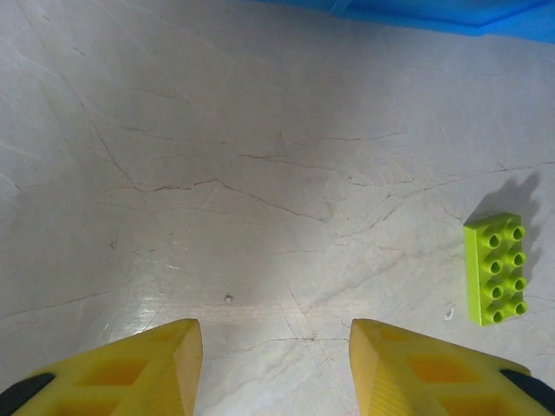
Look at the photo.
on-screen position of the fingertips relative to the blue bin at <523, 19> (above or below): Below
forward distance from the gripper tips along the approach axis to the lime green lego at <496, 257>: 9.2 cm
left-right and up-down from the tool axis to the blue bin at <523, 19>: Right 11.2 cm, then up 8.2 cm
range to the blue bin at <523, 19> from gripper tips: 17.4 cm
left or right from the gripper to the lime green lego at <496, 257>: Right
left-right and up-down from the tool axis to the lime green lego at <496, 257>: Right 12.7 cm, then down 3.7 cm
